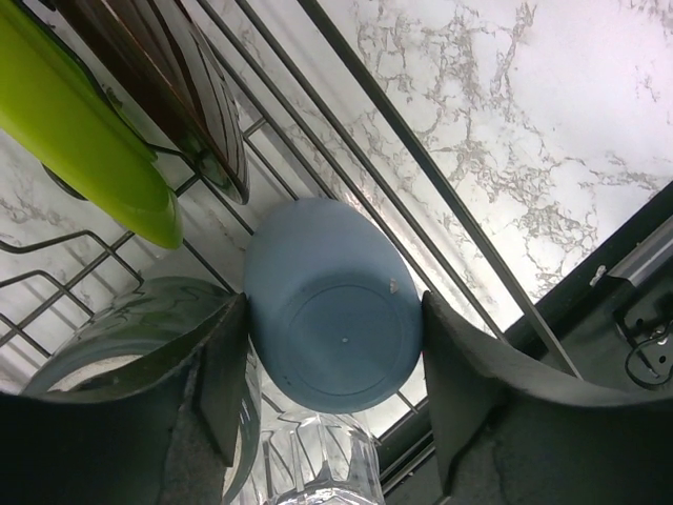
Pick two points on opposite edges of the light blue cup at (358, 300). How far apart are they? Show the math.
Real span ≈ 5.3 cm
Edges: (253, 317), (416, 291)
Span in the image = √((416 − 253)² + (317 − 291)²) = 165 px
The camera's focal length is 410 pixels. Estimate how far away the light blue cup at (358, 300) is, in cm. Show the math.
Depth = focal length × real span / span in the image = 410 × 5.3 / 165 = 13.2 cm
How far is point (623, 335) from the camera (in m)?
0.309
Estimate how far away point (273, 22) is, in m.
0.227
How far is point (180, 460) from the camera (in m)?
0.082
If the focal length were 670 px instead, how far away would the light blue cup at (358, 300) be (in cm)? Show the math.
Depth = focal length × real span / span in the image = 670 × 5.3 / 165 = 21.5 cm
